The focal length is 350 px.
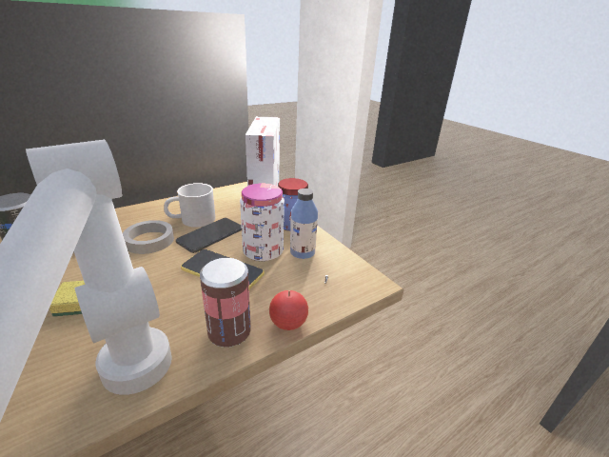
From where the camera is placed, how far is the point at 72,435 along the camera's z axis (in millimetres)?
402

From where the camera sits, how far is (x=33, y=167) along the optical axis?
347 millimetres

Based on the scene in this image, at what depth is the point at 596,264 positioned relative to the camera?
6.334 feet

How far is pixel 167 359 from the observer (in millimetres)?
475

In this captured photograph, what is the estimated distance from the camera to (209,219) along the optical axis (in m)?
0.827

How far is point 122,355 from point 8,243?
0.208m

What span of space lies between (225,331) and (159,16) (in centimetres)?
74.3

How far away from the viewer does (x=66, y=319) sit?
55.4 cm

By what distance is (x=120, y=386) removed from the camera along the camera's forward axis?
0.435 meters

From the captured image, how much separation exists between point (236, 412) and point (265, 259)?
0.679m

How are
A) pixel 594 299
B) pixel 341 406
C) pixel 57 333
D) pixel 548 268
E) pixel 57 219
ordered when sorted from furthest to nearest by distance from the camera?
pixel 548 268 > pixel 594 299 > pixel 341 406 > pixel 57 333 > pixel 57 219

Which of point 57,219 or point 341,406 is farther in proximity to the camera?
point 341,406

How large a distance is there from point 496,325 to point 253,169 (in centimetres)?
130.7

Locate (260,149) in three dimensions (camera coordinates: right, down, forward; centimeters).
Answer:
(-9.3, -16.8, 73.4)

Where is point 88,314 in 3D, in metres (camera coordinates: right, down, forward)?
(-0.236, 0.094, 0.379)

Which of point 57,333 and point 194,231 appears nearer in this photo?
point 57,333

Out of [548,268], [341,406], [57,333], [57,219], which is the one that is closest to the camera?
[57,219]

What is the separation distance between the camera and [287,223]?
80.4 cm

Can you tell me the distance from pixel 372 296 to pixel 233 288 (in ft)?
0.914

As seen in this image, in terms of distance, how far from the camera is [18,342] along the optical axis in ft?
0.824

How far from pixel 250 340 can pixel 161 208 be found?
1.657 ft

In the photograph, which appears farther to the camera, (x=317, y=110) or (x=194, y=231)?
(x=317, y=110)

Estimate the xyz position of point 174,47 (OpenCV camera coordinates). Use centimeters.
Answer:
(-31.8, -44.3, 85.0)
